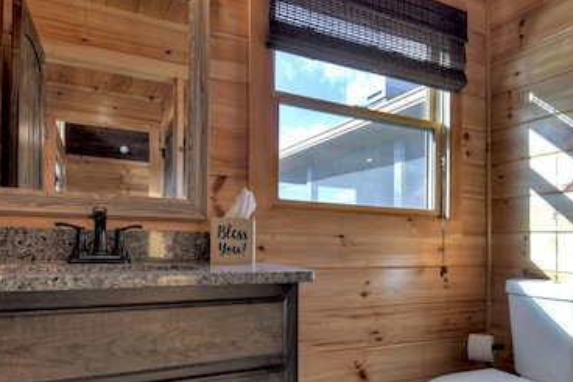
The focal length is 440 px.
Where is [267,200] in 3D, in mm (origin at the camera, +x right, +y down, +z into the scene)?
(-69, 41, 1752)

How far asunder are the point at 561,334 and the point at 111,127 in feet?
5.89

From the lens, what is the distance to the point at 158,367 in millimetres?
1031

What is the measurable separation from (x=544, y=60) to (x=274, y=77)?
1.24m

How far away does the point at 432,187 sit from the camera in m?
2.09

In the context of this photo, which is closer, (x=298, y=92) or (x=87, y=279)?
(x=87, y=279)

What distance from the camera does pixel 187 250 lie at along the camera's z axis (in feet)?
5.26

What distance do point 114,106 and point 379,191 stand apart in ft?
3.69

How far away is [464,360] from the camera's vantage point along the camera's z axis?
2.00 m

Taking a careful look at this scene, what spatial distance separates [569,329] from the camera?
1.49 m

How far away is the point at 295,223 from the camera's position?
5.84 ft

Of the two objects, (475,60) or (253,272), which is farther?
(475,60)

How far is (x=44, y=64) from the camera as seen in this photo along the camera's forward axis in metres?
1.57

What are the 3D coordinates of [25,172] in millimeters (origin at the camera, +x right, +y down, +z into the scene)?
(-817, -52, 1501)

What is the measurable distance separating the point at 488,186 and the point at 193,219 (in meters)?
1.48

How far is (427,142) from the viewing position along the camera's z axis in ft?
7.02

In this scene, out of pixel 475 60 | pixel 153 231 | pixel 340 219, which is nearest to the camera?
pixel 153 231

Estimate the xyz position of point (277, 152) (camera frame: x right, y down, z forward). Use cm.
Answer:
(-3, -15, 181)

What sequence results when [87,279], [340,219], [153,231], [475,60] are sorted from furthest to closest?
[475,60], [340,219], [153,231], [87,279]

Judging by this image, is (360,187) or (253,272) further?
(360,187)

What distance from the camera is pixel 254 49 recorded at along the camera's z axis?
5.88 feet

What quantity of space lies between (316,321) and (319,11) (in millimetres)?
1272

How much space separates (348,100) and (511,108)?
2.75ft
